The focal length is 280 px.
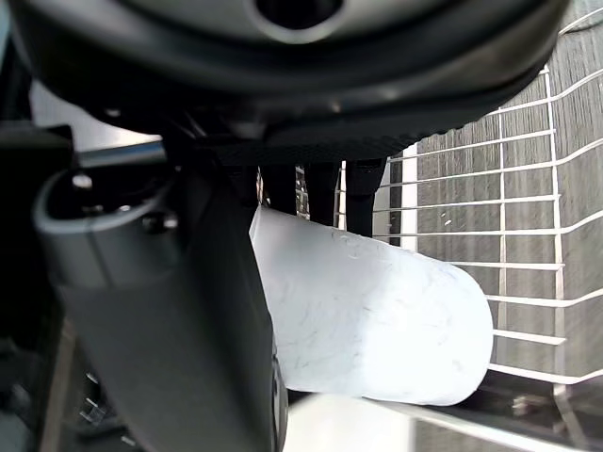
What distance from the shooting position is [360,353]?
10.0 centimetres

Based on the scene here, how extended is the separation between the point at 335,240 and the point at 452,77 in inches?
2.50

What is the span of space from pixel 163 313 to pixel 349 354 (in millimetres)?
72

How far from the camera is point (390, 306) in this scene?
0.10 metres

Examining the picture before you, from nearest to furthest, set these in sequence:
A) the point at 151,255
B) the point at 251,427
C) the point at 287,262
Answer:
the point at 151,255 → the point at 251,427 → the point at 287,262

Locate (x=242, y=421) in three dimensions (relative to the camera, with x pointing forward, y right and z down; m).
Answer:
(0.061, -0.014, 0.041)

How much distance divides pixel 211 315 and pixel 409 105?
0.05 meters

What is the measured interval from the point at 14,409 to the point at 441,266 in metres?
0.19

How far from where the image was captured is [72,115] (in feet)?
0.15

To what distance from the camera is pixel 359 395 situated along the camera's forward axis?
0.10 metres

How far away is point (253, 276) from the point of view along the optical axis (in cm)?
7.2

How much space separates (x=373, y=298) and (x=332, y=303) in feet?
0.05

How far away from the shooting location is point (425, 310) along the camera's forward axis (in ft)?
0.35

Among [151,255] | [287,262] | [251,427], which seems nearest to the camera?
[151,255]

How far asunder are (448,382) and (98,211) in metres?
0.12

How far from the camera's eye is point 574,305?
17.5 cm

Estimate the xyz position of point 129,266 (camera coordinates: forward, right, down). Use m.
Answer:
(0.040, -0.025, 0.005)

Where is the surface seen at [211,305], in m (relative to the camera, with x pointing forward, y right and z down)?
(0.050, -0.017, 0.013)

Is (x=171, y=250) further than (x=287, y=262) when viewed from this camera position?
No

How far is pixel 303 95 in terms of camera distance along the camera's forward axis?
4.8 cm

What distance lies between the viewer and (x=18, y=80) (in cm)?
10.3

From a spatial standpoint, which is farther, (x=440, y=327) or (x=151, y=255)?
(x=440, y=327)

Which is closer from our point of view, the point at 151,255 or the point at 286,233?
the point at 151,255
